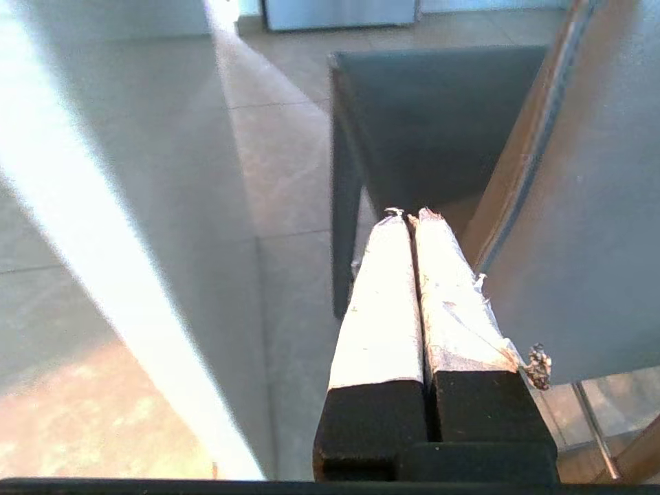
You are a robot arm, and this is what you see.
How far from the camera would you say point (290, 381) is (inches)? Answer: 33.7 inches.
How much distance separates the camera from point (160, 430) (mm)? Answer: 798 millimeters.
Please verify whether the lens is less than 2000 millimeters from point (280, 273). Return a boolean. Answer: True
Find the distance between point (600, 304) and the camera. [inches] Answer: 8.4 inches.
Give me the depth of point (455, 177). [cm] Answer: 37.9 centimeters.
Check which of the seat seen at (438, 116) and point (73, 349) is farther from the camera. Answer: Point (73, 349).
